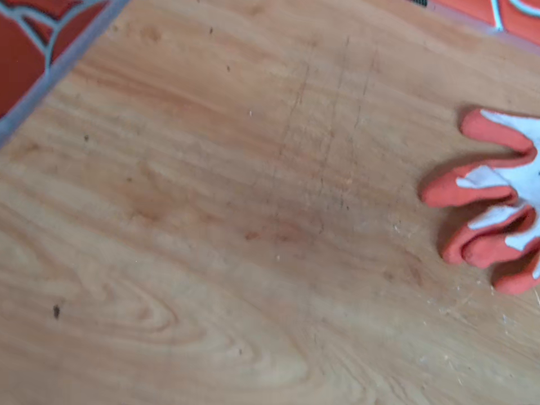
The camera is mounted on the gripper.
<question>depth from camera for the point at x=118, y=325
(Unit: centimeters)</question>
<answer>It's about 24.0cm away.</answer>
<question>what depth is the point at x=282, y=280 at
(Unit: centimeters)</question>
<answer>It's 25.0cm away.</answer>
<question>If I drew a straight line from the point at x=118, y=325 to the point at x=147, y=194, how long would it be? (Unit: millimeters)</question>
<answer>It's about 83mm.</answer>
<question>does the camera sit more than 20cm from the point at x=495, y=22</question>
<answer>yes</answer>
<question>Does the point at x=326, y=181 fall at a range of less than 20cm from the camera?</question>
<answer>no</answer>
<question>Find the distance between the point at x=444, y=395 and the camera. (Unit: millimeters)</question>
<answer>220mm, roughly.</answer>
